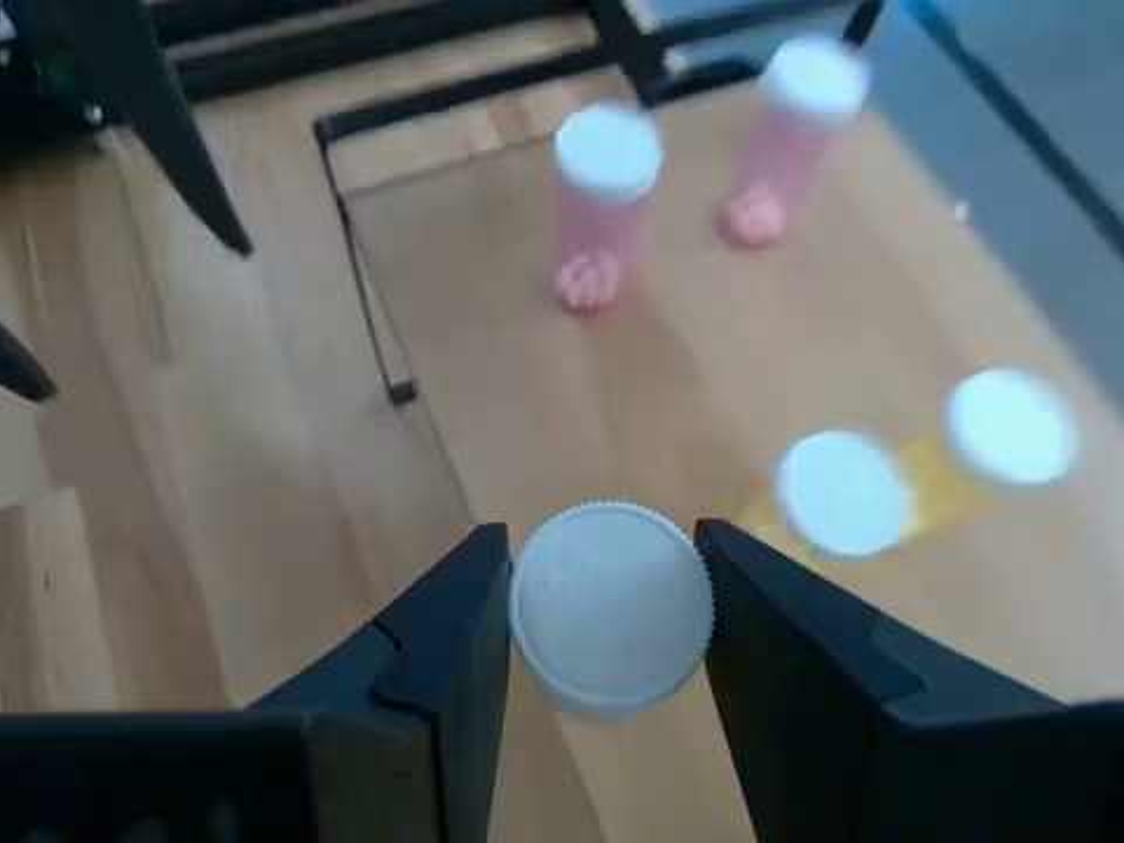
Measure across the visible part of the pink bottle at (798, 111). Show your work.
Physical span ≈ 6.5 cm
Edge pixels: (723, 233), (840, 44)
Apparent span = √((840 − 723)² + (233 − 44)²) = 222 px
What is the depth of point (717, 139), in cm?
26.8
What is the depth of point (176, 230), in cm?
41.6
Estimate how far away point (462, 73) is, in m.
0.47
